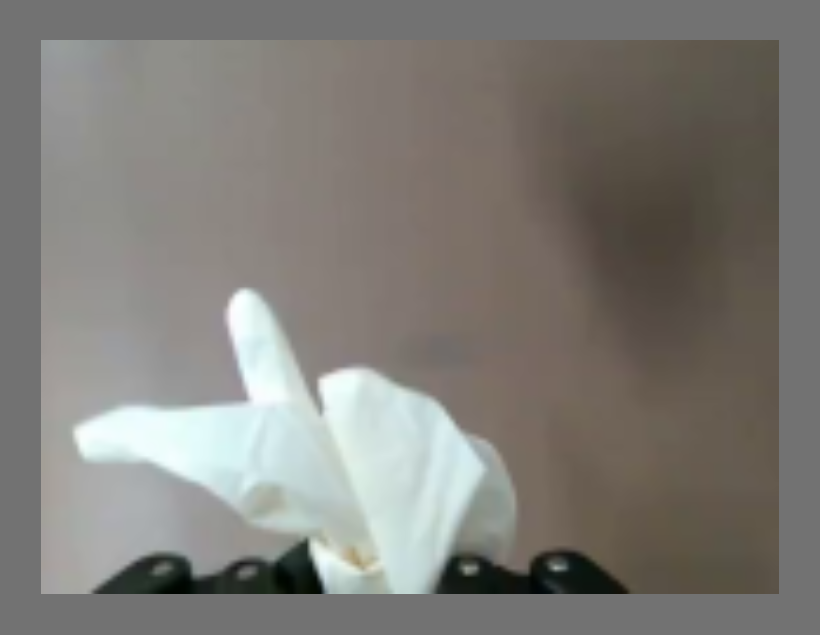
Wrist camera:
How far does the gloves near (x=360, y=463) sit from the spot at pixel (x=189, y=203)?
I'd say 9.2 inches.
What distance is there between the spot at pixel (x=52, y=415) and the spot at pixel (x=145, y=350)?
Roughly 3.0 inches in a straight line.
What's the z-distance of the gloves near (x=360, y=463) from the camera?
It's about 4.9 inches away.
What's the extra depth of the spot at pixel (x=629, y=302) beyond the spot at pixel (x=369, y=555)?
by 7.0 inches
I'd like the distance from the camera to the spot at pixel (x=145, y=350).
About 12.4 inches from the camera.
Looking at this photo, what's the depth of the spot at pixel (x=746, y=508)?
12.3 inches or so.
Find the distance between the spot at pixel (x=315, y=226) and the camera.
Depth: 11.8 inches.
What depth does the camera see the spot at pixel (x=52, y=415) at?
I'd say 12.8 inches.
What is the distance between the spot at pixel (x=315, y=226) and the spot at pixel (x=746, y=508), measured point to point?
I get 12.0 inches.
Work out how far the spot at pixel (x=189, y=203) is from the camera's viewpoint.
About 11.9 inches.
